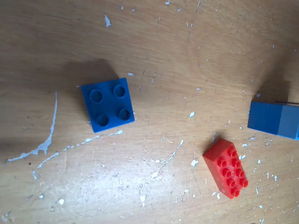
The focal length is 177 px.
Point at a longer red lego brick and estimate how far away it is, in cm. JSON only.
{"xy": [225, 168], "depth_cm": 20.2}
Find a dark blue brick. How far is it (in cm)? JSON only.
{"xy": [107, 105], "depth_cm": 12.6}
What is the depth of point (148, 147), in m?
0.173
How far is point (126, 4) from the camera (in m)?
0.136
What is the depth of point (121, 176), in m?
0.167
